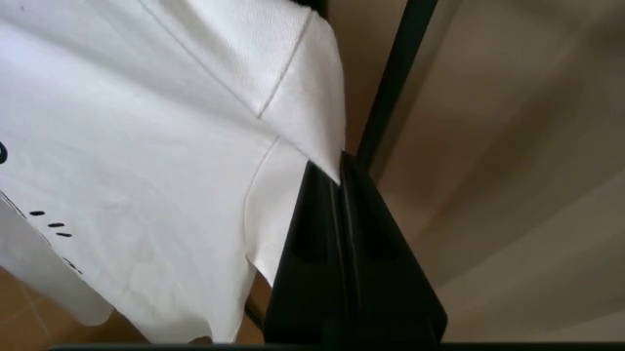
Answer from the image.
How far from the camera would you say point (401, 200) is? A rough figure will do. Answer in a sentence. Measured from the camera, point (401, 200) is 0.66 m away.
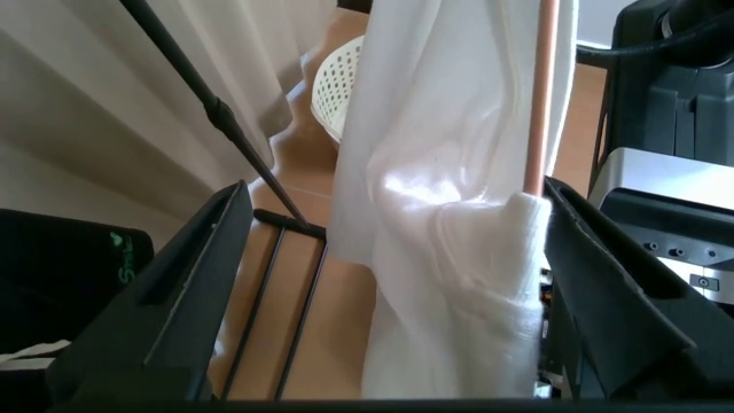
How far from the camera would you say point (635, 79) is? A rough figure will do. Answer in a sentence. Measured from the camera, point (635, 79) is 0.44 m away.
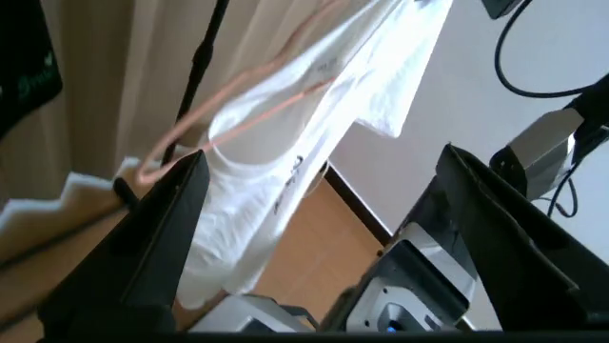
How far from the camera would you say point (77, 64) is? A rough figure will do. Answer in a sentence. Measured from the camera, point (77, 64) is 0.73 m away.
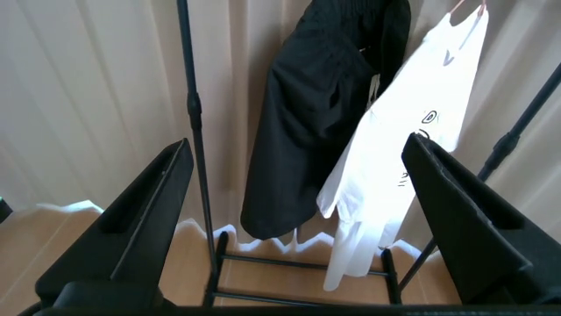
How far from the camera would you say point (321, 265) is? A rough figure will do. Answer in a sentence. Measured from the camera, point (321, 265) is 1.26 m away.
